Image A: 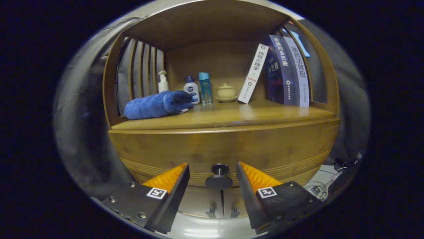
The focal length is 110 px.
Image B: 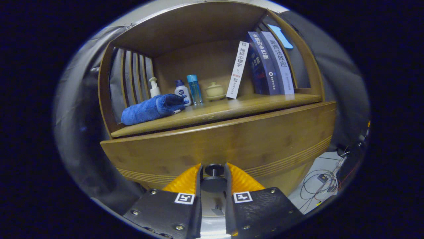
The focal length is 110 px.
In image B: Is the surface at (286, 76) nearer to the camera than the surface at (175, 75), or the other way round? The surface at (286, 76)
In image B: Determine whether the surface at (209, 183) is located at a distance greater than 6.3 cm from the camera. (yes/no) Yes
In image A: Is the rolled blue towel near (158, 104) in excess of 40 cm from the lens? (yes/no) No
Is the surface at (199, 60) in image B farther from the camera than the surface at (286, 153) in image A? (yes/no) Yes
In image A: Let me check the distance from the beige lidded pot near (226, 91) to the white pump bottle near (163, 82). 26 cm
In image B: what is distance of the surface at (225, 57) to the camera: 43 cm
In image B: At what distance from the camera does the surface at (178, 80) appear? 41 cm
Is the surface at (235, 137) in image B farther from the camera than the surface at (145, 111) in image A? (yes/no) No
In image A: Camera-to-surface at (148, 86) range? 34 cm
